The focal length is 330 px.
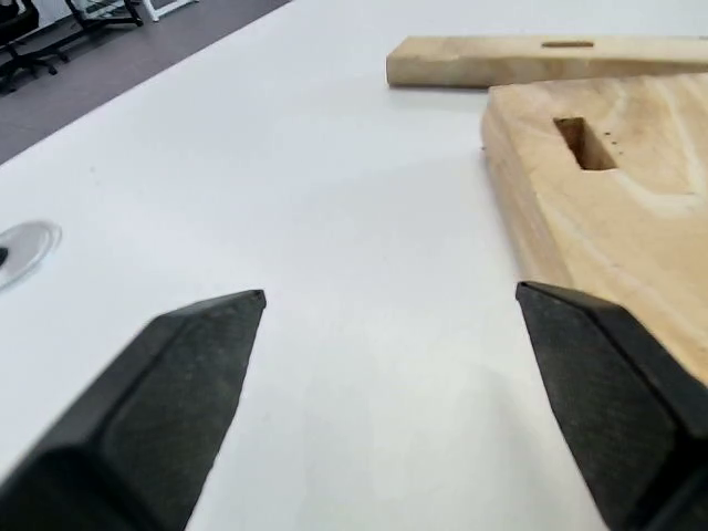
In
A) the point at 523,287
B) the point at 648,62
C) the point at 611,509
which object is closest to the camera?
the point at 611,509

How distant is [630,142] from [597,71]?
102 millimetres

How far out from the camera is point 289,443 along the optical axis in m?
0.12

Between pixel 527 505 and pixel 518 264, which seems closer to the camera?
pixel 527 505

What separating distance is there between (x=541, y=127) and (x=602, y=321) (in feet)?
0.44

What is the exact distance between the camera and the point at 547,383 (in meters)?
0.08

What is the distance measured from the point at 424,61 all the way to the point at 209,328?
261 mm

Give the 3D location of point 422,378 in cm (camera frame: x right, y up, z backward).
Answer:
(2.2, -3.6, -12.7)

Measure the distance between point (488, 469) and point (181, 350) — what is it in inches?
3.86

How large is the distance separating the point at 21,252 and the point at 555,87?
1.085 feet

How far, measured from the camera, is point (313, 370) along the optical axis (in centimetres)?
13.5

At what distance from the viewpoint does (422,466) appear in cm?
11.0

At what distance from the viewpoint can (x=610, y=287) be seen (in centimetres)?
10.5

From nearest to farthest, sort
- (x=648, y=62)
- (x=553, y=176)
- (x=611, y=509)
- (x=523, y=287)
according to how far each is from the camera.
(x=611, y=509), (x=523, y=287), (x=553, y=176), (x=648, y=62)

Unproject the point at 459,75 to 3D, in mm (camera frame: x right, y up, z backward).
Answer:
(70, 153, -247)

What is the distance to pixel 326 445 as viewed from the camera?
0.388 feet

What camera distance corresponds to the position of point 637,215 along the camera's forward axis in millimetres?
123

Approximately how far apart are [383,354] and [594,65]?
23.1cm

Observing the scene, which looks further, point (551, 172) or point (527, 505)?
point (551, 172)

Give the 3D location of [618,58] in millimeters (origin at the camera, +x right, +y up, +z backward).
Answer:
(158, 140, -206)

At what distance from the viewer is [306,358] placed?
138mm

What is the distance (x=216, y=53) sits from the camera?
36.0 cm

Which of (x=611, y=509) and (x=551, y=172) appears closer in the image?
(x=611, y=509)
